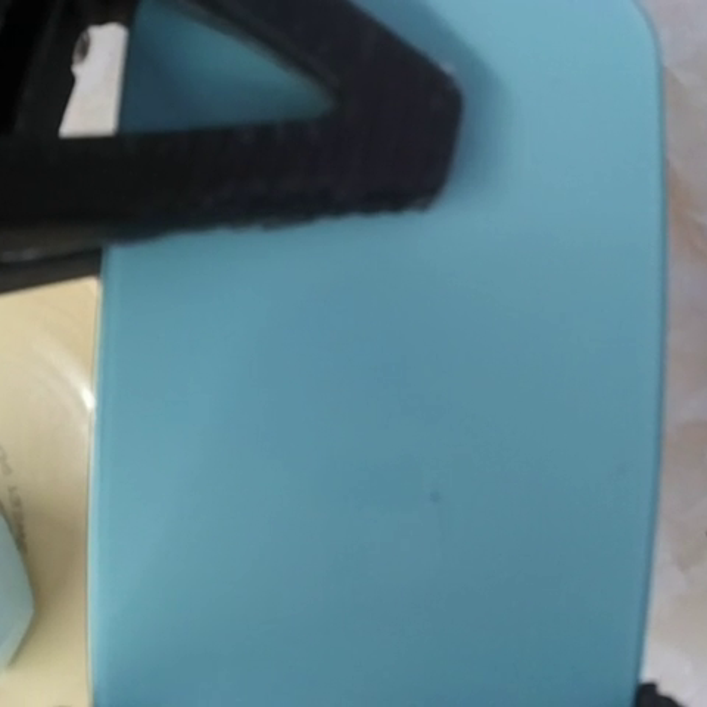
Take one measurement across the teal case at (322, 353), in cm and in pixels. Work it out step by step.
Real size ≈ 6.7 cm
Edges: (100, 353), (662, 353)
Size in the image = 662 - 100 = 562 px
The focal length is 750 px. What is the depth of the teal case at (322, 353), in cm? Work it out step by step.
Depth = focal length · real size / size in the image = 750 · 6.7 / 562 = 8.9 cm
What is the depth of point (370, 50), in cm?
8.2
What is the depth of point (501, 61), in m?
0.085
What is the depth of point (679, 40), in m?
0.192
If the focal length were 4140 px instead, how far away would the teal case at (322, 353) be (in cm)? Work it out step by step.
Depth = focal length · real size / size in the image = 4140 · 6.7 / 562 = 49.4 cm
